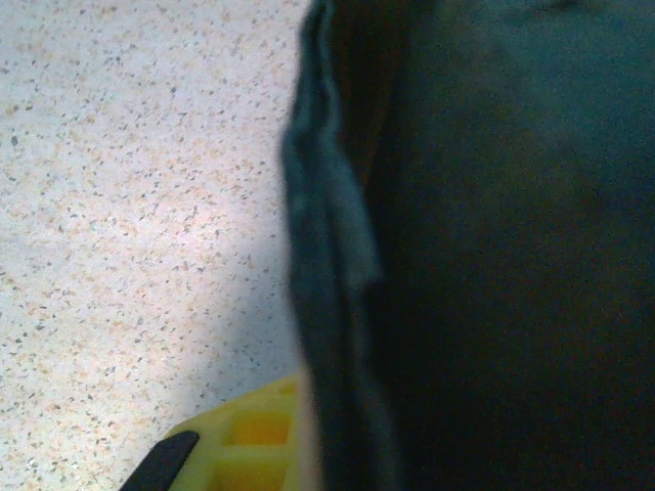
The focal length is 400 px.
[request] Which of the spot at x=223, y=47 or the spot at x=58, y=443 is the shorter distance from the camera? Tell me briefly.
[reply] The spot at x=58, y=443 is closest.
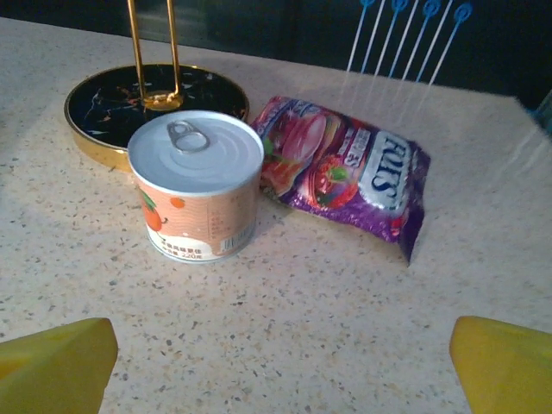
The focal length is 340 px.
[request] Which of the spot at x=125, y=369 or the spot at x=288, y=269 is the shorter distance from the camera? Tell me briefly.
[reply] The spot at x=125, y=369 is closest.
